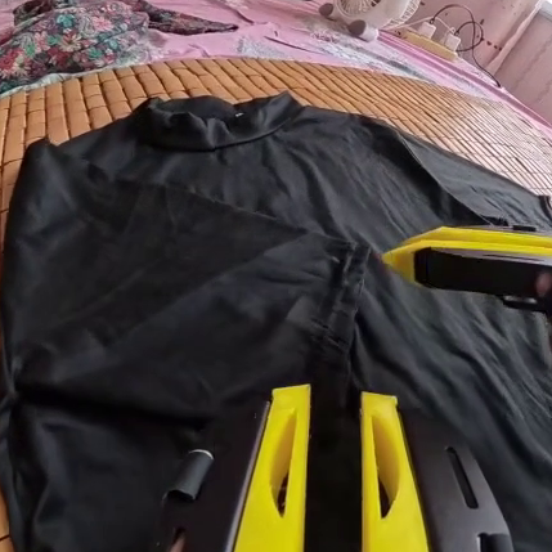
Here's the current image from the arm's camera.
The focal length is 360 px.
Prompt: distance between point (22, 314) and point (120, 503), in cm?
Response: 12.7 cm.

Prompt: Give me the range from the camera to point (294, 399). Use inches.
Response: 4.3 in.

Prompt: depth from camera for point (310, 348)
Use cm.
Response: 21.4 cm.

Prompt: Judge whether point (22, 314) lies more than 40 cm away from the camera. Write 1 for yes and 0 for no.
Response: 0

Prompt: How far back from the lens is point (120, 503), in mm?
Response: 138 mm.

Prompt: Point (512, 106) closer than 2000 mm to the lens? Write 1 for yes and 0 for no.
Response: 1

